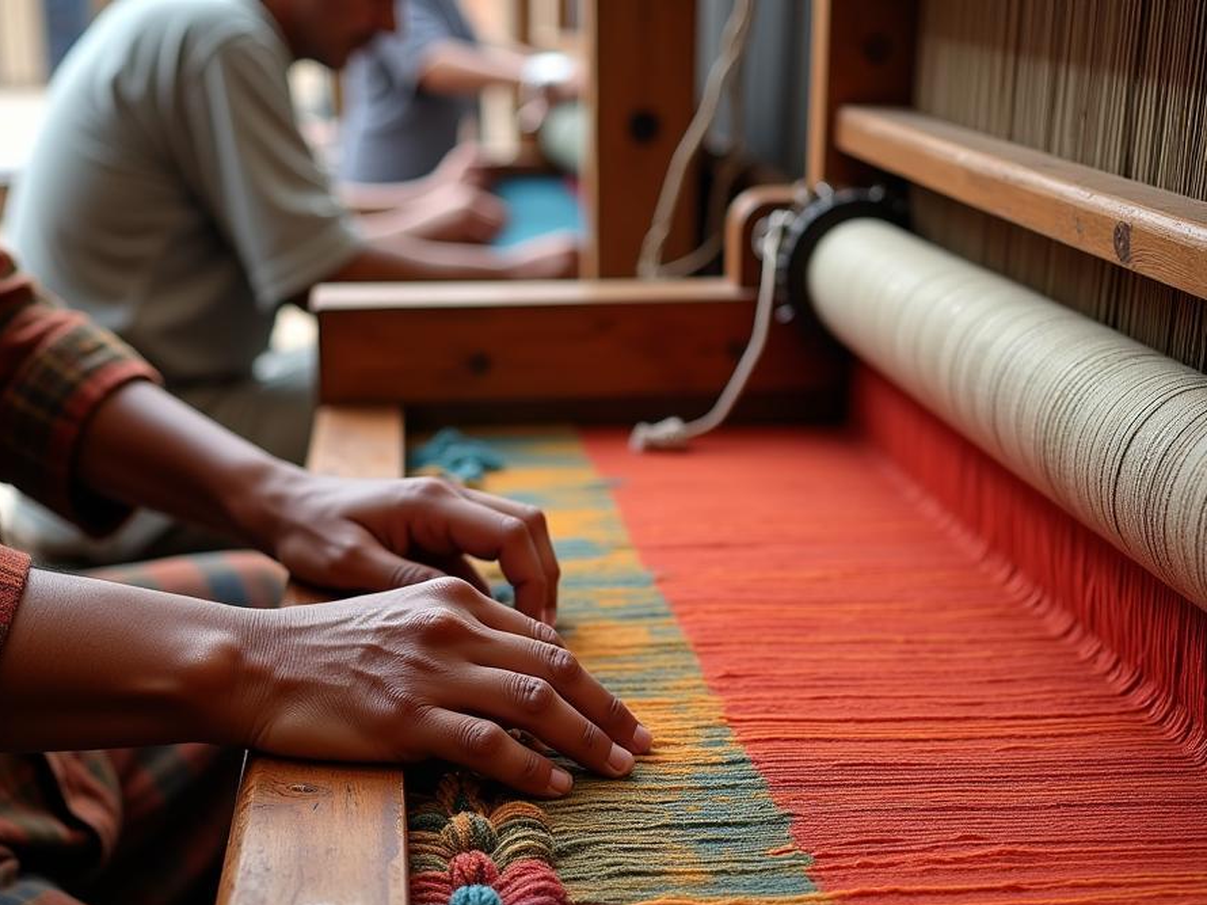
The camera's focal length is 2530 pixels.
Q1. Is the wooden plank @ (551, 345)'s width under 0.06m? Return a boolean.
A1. false

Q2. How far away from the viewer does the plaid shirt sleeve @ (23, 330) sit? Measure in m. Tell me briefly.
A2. Somewhere near 1.82m.

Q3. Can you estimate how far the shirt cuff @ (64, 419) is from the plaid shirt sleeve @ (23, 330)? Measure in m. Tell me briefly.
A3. 0.07m or so.

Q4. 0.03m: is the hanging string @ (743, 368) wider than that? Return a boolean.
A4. false

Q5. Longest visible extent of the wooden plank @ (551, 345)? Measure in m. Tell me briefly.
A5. around 0.43m

